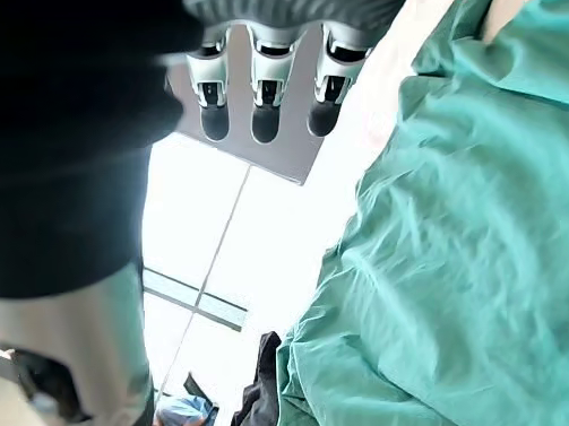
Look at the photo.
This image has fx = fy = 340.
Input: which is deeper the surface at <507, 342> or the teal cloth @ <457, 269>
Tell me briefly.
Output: The teal cloth @ <457, 269>, I'd say.
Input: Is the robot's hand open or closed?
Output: Open, fingers extended
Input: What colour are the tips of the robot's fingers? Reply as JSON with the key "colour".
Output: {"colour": "black"}
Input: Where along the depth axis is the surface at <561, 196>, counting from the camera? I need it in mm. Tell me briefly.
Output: I'd say 186mm.
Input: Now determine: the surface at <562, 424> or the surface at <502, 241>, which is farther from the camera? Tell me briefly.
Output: The surface at <502, 241> is the more distant one.
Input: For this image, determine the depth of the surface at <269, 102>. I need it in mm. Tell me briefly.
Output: That's 166mm.
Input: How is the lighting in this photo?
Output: Very bright, with overexposed white areas
